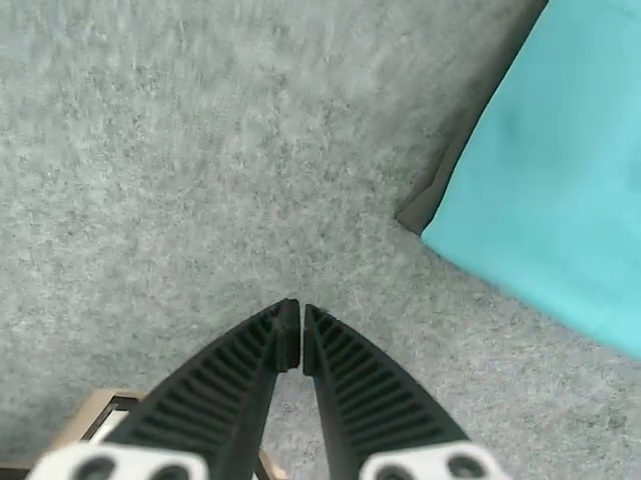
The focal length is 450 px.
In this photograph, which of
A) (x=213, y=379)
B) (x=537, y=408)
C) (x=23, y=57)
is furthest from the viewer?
(x=537, y=408)

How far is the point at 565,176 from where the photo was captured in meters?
0.22

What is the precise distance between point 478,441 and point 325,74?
245 mm

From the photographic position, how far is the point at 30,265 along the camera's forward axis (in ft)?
0.78

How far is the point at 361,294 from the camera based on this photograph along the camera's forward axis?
0.26 m

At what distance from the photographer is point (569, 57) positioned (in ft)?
0.68

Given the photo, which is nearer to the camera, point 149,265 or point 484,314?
point 149,265

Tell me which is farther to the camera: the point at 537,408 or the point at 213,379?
the point at 537,408

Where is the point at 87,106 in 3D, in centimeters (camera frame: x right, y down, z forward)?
(-12.0, -6.6, 22.4)

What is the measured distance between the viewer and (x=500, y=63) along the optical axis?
0.789 ft

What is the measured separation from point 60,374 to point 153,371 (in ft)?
0.17

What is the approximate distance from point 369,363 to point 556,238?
6.34 inches

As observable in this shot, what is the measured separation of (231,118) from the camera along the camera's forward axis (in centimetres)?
23.3

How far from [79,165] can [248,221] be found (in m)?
0.09

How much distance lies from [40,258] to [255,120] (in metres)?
0.13

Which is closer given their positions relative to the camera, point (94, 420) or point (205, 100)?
point (205, 100)

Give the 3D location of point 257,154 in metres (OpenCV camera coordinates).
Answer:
(-0.038, -0.045, 0.238)

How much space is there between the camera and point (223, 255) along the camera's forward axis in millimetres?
248

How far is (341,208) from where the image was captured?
0.25 m

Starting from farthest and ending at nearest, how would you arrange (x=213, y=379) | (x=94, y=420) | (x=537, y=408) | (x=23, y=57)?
(x=537, y=408), (x=94, y=420), (x=23, y=57), (x=213, y=379)

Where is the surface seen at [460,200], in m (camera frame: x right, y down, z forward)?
(0.066, -0.020, 0.229)

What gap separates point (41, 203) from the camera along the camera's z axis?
231mm

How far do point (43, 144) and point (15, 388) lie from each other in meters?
0.14
